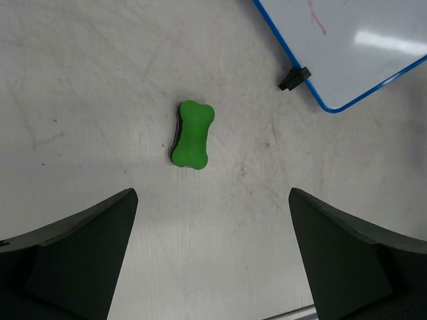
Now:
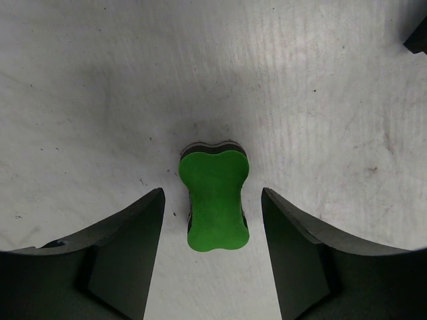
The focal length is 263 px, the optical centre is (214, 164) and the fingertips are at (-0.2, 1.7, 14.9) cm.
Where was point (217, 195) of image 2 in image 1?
[196, 127]
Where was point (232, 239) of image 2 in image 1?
[198, 161]
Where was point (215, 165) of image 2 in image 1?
[199, 109]
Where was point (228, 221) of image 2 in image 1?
[198, 147]
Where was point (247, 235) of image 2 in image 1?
[206, 161]
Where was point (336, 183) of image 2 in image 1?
[251, 147]
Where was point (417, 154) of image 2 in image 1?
[285, 141]
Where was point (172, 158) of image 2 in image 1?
[171, 108]
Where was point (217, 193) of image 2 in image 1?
[196, 126]
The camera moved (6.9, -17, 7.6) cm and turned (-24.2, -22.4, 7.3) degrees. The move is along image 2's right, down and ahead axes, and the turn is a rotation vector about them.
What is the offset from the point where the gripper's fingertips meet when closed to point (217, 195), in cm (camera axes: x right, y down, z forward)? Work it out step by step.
In image 1: (196, 127)
Lens distortion: small
Corrected for the turn = (196, 127) rotated by (24.2, 22.4, -7.3) degrees = (295, -13)
Parallax in y = -13 - 195 = -208 px
Pixels from centre = -13 - 164 = -177 px
Depth = (focal length · move down - pixels from centre · move ahead) / parallax = (263 · (-17) - (-177) · 7.6) / (-208) = (-4471 - (-1345.2)) / (-208) = -3125.8 / (-208) = 15.0 cm
Right of the camera = (x - centre x) · depth / focal length = (217 - 214) · 15.0 / 263 = 0.2 cm
Down from the camera = (y - centre y) · depth / focal length = (195 - 164) · 15.0 / 263 = 1.8 cm
From the fingertips = (right, down, depth) - fingertips = (0.2, 1.8, 15.0) - (-0.2, 1.7, 14.9) = (0.4, 0.1, 0.1) cm
If I closed now, would that point be between the fingertips? yes
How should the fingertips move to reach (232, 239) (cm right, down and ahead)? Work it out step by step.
In image 1: (198, 161)
Lens distortion: small
Corrected for the turn = (198, 161) rotated by (24.2, 22.4, -7.3) degrees = (301, 32)
Parallax in y = 32 - 239 = -207 px
Pixels from centre = 32 - 164 = -132 px
Depth = (focal length · move down - pixels from centre · move ahead) / parallax = (263 · (-17) - (-132) · 7.6) / (-207) = (-4471 - (-1003.2)) / (-207) = -3467.8 / (-207) = 16.8 cm
Right of the camera = (x - centre x) · depth / focal length = (232 - 214) · 16.8 / 263 = 1.1 cm
Down from the camera = (y - centre y) · depth / focal length = (239 - 164) · 16.8 / 263 = 4.8 cm
From the fingertips = (right, down, depth) - fingertips = (1.1, 4.8, 16.8) - (-0.2, 1.7, 14.9) = (1.3, 3.1, 1.9) cm
If I closed now, would that point be between the fingertips? no
